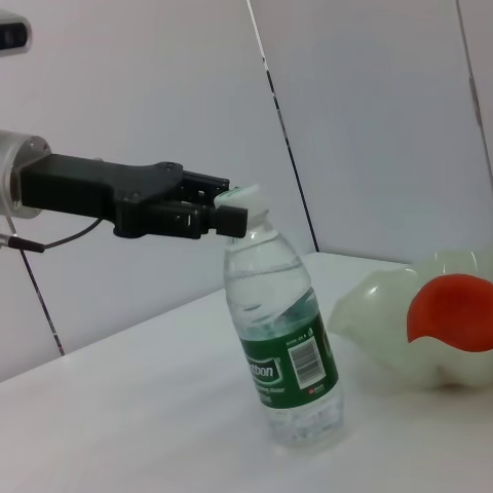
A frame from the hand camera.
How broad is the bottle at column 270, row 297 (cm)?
5.9
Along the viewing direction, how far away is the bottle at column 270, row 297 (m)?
0.413
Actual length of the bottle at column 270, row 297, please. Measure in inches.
7.1
